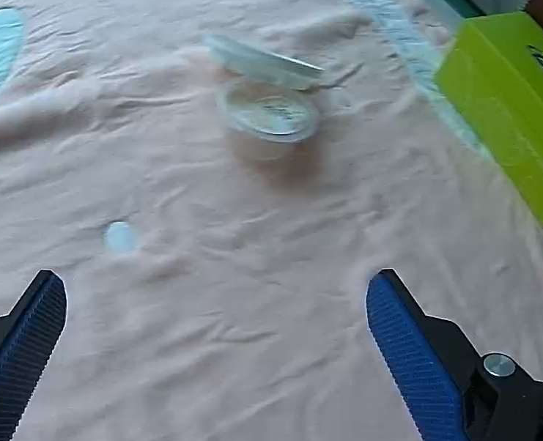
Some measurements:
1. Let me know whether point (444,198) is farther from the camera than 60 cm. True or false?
false
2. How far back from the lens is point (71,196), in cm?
Roughly 25.0 cm from the viewpoint.
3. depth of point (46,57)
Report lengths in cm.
The depth is 29.1 cm.
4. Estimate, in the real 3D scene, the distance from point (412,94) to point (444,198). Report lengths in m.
About 0.123 m.
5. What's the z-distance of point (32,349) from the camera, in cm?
8.6 cm.
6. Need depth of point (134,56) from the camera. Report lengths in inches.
It's roughly 12.8 in from the lens.
